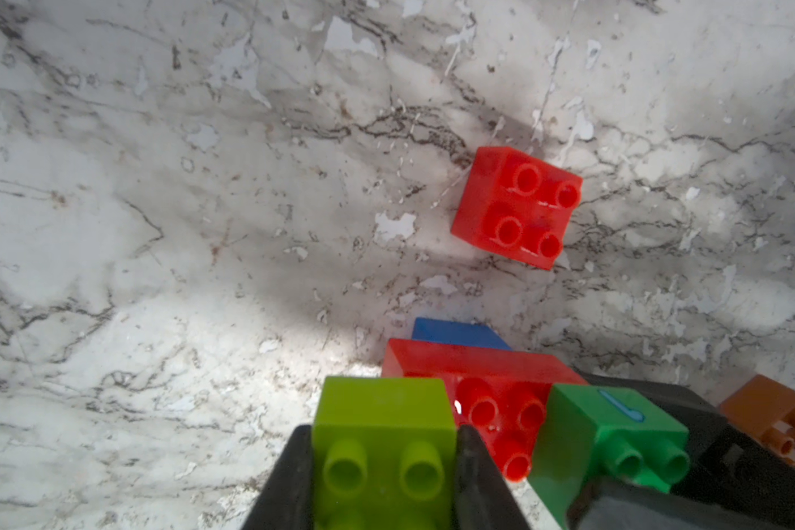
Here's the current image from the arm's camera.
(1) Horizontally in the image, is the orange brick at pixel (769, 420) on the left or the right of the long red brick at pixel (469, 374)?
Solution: right
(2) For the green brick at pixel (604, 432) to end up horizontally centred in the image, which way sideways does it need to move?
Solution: left
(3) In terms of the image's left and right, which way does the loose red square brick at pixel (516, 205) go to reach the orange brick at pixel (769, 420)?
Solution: right
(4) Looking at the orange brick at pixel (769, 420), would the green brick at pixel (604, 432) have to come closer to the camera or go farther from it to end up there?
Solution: farther
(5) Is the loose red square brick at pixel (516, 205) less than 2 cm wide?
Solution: no
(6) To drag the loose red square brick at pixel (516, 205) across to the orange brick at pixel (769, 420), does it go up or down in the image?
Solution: down
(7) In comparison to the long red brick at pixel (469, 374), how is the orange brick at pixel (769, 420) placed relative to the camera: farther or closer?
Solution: farther
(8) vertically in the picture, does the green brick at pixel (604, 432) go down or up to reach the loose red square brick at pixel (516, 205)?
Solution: up
